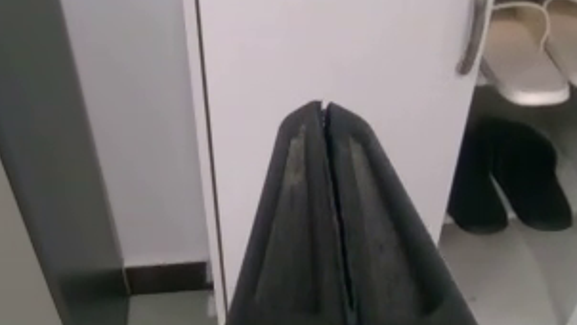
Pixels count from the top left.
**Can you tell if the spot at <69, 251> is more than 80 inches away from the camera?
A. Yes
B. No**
B

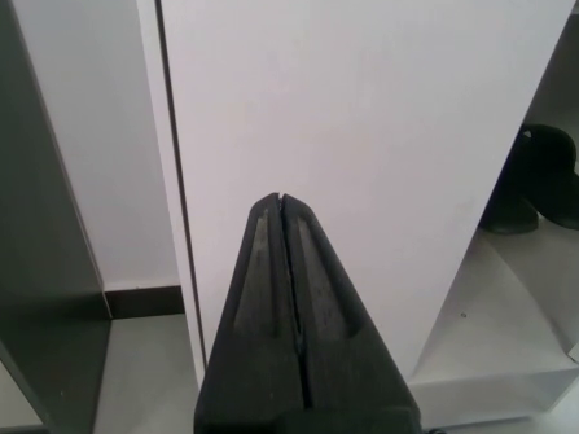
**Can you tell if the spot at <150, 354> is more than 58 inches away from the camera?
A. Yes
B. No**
B

